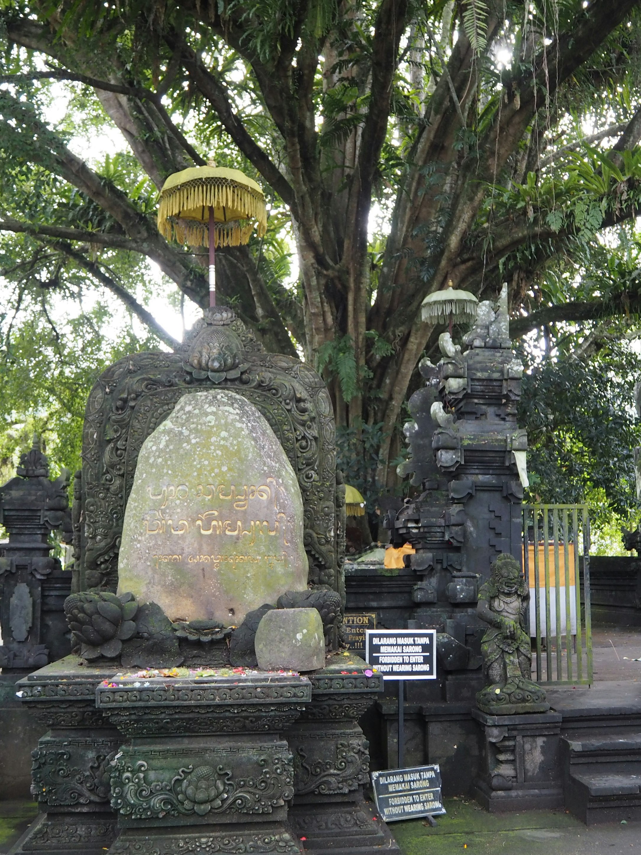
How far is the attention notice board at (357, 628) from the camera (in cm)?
658.6
